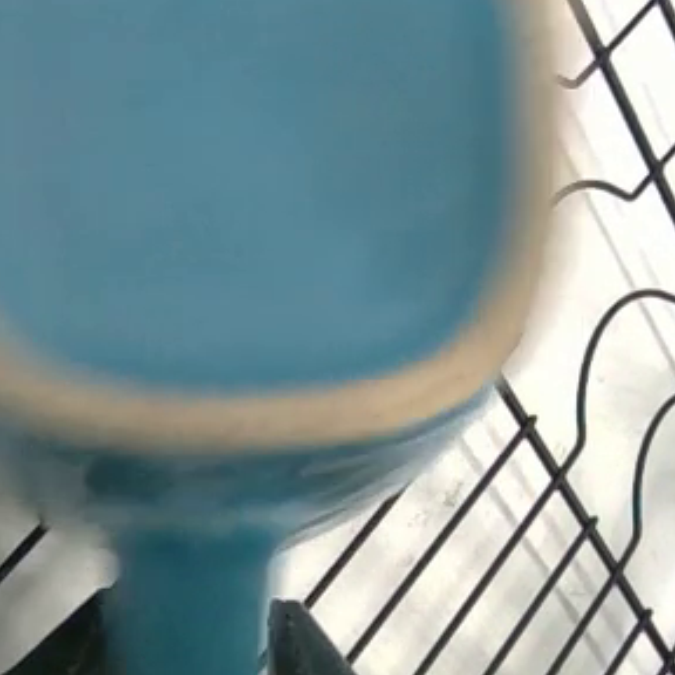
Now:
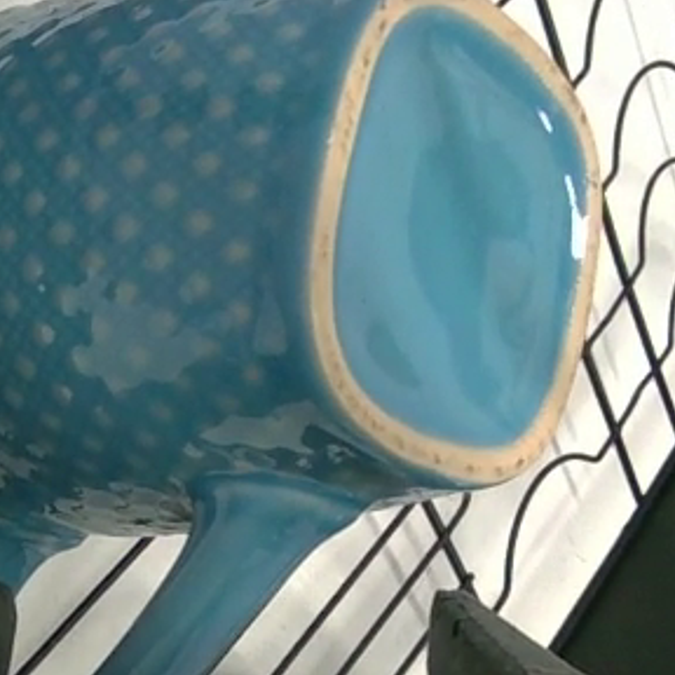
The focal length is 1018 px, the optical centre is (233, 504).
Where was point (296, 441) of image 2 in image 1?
moved
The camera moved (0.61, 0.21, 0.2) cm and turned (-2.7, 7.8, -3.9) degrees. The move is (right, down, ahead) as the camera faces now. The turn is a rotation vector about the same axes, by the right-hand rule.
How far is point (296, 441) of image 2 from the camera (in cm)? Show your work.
Match in image 1: it moved, so can't triangulate
Estimated depth ≈ 10.8 cm
